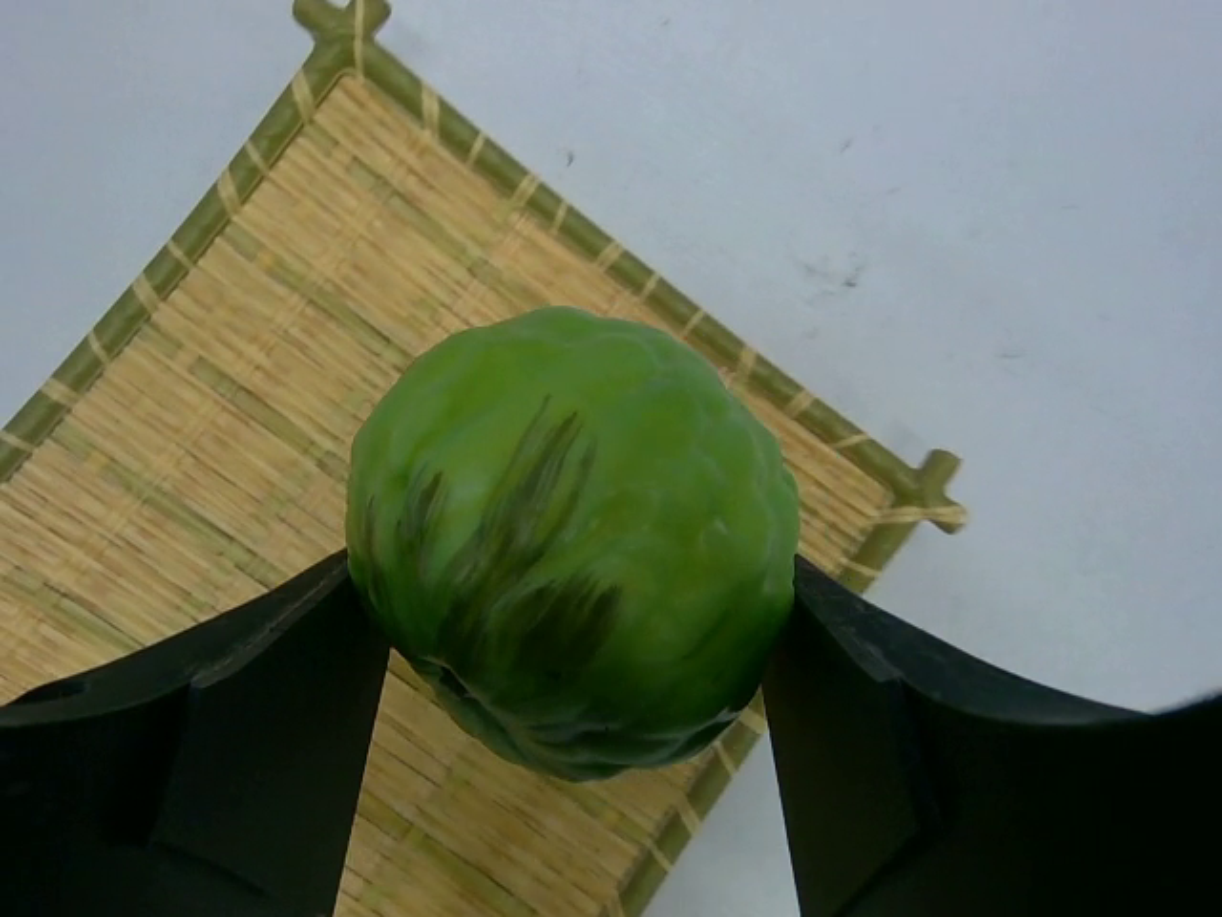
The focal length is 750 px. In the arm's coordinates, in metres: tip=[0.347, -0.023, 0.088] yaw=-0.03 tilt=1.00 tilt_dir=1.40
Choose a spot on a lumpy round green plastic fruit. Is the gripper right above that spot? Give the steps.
Lumpy round green plastic fruit: pixel (573, 554)
Where the gripper would land: (576, 555)
Offset right in the image ≈ -0.010 m
Offset up in the image ≈ 0.001 m
Image right, in the arm's axes = (cos(yaw), sin(yaw)) = (cos(-0.03), sin(-0.03)) = (1.000, -0.030)
Image up, in the arm's axes = (-sin(yaw), cos(yaw)) = (0.030, 1.000)
Move = offset right * image right + offset up * image up = -0.010 * (1.000, -0.030) + 0.001 * (0.030, 1.000) = (-0.010, 0.001) m
New position = tip + move = (0.347, -0.023) + (-0.010, 0.001) = (0.337, -0.022) m
Length of the move = sqrt((-0.010)^2 + 0.001^2) = 0.010 m
Lined up (within 0.02 m)? 0.010 < 0.02, so yes
